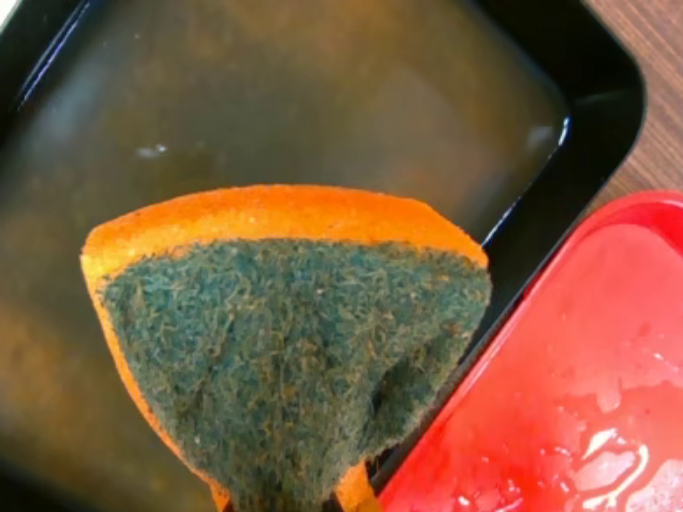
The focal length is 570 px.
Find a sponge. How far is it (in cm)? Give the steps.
Location: (286, 334)
Edges: (168, 446), (489, 278)
Span in the image = √((489 − 168)² + (446 − 278)²) = 362 px
Real span ≈ 5.1 cm
Depth = focal length × real span ÷ span in the image = 570 × 5.1 ÷ 362 = 8.0 cm
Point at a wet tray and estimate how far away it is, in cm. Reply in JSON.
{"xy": [601, 421], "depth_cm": 28.2}
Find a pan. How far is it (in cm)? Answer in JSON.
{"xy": [216, 121], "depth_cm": 21.5}
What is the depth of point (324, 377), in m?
0.08
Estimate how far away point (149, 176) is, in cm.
21.5
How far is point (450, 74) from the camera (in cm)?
22.5
